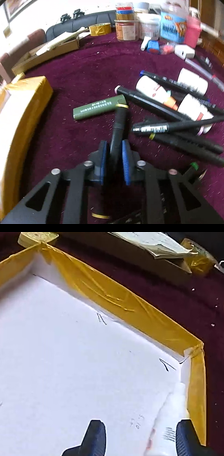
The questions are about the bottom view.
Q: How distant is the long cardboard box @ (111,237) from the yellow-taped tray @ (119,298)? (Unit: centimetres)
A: Around 14.8 centimetres.
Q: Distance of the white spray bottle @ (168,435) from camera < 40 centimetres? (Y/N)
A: Y.
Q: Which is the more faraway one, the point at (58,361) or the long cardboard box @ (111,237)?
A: The long cardboard box @ (111,237).
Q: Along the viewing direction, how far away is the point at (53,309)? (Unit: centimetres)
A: Around 25.9 centimetres.
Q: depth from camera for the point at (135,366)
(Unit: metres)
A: Around 0.258 metres.
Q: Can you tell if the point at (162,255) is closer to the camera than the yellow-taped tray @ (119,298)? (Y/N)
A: N.
